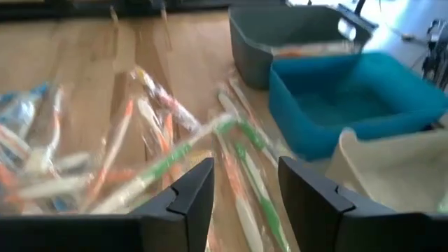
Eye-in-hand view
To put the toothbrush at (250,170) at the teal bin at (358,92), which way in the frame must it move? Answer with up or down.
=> Up.
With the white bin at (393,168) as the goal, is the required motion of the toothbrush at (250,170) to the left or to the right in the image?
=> Right.
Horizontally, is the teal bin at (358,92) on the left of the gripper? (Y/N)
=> N.
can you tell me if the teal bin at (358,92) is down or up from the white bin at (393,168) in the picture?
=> Up.
